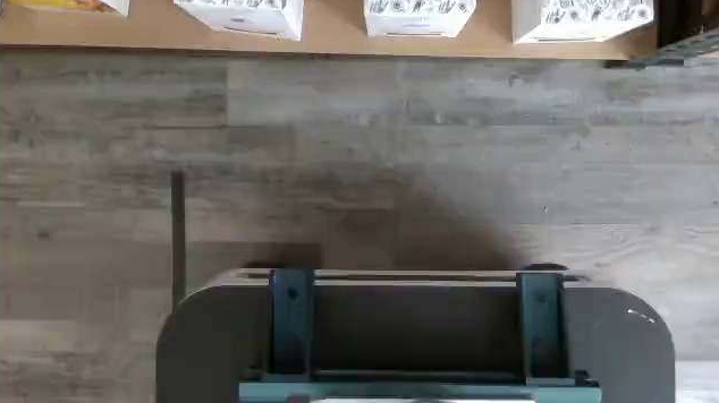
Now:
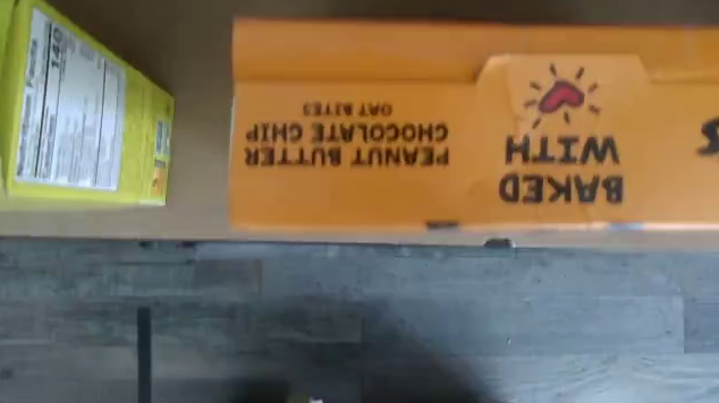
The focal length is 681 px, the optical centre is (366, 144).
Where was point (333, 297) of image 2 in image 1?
[366, 163]
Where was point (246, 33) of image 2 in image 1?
out of view
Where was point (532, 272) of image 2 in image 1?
[571, 139]
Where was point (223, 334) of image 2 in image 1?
[256, 199]
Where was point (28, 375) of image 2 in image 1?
[65, 236]
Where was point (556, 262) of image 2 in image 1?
[597, 129]
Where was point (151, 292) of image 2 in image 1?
[184, 156]
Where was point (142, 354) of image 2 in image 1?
[176, 217]
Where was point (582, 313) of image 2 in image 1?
[624, 181]
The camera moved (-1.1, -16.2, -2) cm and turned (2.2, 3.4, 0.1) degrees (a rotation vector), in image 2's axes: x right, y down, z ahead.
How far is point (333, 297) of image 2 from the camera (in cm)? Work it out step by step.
In image 1: (366, 163)
Lens distortion: small
Without the rotation = (366, 163) rotated by (-2.2, -3.4, -0.1) degrees = (326, 189)
Parallax in y = 189 - 297 = -108 px
Pixels from centre = 189 - 144 = 45 px
Depth = (focal length · move down - pixels from centre · move ahead) / parallax = (681 · (-16.2) - 45 · (-2)) / (-108) = (-11032.2 - (-90)) / (-108) = -10942.2 / (-108) = 101.3 cm
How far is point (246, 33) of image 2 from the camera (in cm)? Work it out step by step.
In image 1: out of view, so can't triangulate
Estimated depth ≈ 15.7 cm
